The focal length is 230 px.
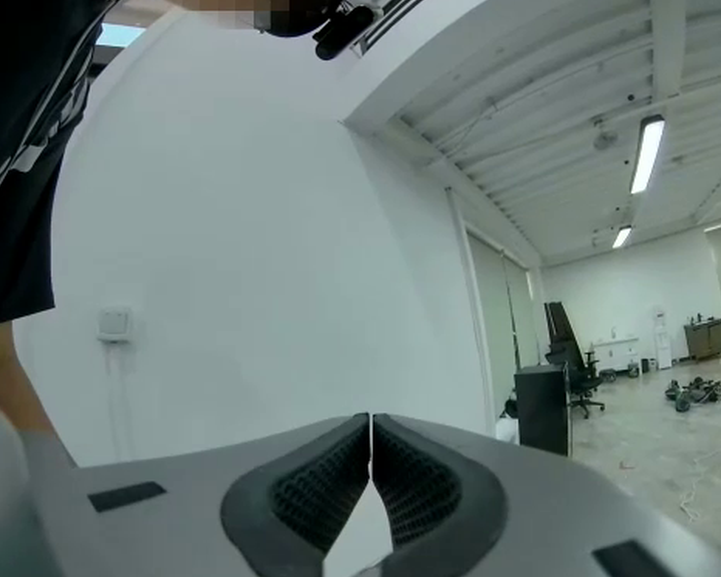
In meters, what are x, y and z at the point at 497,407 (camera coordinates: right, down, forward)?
(1.434, 1.246, 2.045)

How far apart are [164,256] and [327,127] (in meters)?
0.984

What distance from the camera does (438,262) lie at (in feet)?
4.729

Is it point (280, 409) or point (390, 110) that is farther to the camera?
point (390, 110)

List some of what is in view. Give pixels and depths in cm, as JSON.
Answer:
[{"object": "white wall", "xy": [273, 257], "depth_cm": 75.5}]

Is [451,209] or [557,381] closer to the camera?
[557,381]

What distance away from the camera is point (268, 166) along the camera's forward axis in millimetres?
815

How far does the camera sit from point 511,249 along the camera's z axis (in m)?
3.183

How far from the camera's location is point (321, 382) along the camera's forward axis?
0.749 metres

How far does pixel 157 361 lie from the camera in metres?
0.476

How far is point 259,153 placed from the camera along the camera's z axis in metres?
0.801

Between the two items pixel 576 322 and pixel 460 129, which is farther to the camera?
pixel 576 322

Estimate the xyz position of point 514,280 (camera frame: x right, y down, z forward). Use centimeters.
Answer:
(246.5, -14.6, 331.4)

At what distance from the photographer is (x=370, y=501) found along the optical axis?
714 millimetres

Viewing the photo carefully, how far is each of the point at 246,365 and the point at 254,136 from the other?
848mm

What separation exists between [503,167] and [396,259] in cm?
164.6

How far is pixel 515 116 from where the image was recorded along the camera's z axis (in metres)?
1.290

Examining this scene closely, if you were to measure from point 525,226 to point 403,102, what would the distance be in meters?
2.873
